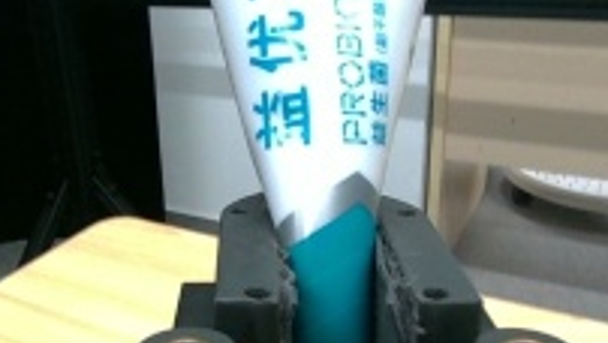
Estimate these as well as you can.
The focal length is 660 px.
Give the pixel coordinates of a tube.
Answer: (329, 58)
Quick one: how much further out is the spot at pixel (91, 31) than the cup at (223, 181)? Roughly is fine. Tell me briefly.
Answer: I don't see the cup anywhere in the frame.
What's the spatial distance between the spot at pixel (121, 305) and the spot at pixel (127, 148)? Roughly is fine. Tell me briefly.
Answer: It comes to 1.0 m.
